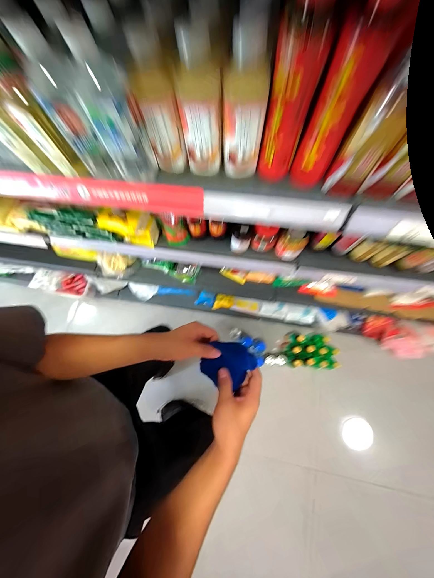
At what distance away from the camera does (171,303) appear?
1203 millimetres

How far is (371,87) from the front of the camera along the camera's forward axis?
0.812ft

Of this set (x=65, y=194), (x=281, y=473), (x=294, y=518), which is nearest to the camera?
(x=65, y=194)

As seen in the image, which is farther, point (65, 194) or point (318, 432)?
point (318, 432)

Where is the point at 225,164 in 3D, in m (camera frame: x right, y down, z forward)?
(0.016, -0.235, 0.376)

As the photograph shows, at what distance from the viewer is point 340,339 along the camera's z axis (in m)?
1.22

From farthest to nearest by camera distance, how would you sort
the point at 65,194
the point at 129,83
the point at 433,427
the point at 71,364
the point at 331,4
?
the point at 433,427, the point at 65,194, the point at 71,364, the point at 129,83, the point at 331,4

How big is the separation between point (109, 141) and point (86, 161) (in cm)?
7.8

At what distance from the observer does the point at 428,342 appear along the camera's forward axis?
97.4 cm

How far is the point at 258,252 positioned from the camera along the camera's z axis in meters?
0.65

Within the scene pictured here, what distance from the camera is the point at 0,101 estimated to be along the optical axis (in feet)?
0.93

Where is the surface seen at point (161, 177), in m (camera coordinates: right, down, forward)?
(-0.116, -0.232, 0.414)

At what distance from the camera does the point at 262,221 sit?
0.41 meters

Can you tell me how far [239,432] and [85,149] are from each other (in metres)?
0.54

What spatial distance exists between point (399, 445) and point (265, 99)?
6.980ft

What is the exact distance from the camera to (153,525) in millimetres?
315

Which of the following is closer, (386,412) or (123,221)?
(123,221)

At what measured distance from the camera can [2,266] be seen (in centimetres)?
114.9

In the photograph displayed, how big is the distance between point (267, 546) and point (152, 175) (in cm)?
174.1

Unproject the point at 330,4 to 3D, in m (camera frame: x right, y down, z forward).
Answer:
(0.115, -0.290, 0.204)

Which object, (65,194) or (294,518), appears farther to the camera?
(294,518)

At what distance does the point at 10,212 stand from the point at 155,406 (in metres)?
1.01

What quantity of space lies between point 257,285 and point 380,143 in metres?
0.68
